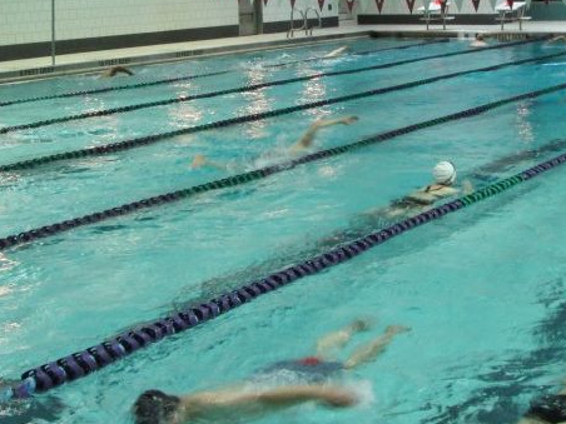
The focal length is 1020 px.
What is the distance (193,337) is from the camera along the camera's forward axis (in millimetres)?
4125

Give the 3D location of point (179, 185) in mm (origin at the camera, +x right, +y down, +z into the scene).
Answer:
(-698, -180, 6967)

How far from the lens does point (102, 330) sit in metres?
4.27

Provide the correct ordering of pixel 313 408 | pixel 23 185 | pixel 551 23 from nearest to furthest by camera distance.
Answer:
pixel 313 408
pixel 23 185
pixel 551 23

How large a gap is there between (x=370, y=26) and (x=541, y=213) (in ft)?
55.1

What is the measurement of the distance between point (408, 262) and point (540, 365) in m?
1.43

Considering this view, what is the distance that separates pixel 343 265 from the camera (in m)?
4.98

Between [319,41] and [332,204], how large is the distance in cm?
1339

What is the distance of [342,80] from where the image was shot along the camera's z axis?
12974 mm

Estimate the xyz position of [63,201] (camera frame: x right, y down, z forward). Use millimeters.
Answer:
(-1390, -66, 6560)

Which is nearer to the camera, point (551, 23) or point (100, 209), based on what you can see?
point (100, 209)

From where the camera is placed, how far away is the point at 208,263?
5.14 m

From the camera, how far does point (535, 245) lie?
519cm

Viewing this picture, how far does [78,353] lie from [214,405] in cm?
74

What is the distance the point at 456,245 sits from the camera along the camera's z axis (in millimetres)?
5239

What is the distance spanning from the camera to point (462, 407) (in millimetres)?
3353

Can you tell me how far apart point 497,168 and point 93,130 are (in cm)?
397

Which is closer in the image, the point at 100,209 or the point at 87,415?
the point at 87,415

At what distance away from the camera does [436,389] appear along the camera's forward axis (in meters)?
3.51

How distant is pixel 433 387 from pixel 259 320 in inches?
38.2

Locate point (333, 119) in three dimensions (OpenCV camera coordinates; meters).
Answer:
(0.47, -0.87, 9.50)

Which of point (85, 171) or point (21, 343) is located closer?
point (21, 343)

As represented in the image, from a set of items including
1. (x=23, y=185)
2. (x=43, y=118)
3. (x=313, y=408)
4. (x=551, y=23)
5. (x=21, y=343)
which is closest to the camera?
(x=313, y=408)
